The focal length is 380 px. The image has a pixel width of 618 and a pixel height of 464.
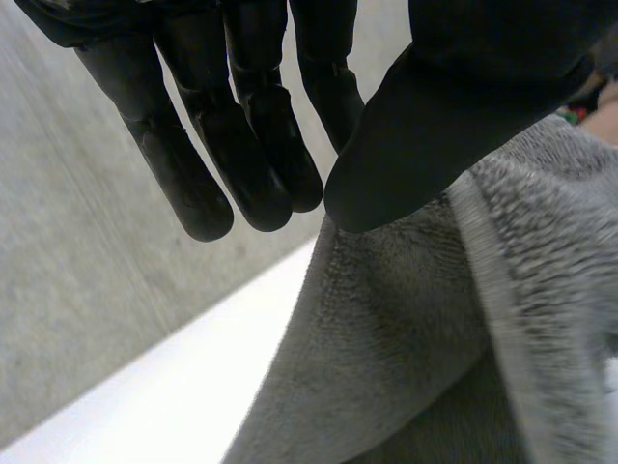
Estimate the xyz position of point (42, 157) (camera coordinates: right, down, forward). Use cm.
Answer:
(-43.6, -12.8, 61.3)

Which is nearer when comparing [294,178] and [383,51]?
[294,178]

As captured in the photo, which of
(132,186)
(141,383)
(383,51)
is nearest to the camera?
(141,383)

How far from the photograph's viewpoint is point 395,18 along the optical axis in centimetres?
110.0

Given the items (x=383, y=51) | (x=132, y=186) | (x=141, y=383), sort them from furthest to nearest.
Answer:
(x=383, y=51) → (x=132, y=186) → (x=141, y=383)

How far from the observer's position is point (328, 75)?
0.477 feet

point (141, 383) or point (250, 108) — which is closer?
point (250, 108)

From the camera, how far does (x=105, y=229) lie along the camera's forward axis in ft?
2.17

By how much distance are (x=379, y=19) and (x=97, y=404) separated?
1.11m

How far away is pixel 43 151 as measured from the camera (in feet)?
2.02

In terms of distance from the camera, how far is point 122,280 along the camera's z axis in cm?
67.3

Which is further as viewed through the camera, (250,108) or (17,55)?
(17,55)

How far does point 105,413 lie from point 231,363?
194 mm

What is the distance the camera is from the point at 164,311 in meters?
0.71

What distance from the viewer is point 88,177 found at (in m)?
0.65

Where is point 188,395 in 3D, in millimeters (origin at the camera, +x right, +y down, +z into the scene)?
(-148, 196, 460)

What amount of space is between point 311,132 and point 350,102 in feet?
2.80

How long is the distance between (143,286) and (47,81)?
1.247ft

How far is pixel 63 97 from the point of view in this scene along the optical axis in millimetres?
637

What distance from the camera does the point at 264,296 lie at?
691 mm

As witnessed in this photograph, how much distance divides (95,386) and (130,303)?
14.5cm

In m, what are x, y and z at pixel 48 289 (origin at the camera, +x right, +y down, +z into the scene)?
(-0.420, 0.087, 0.605)

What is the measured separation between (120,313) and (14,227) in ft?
0.69
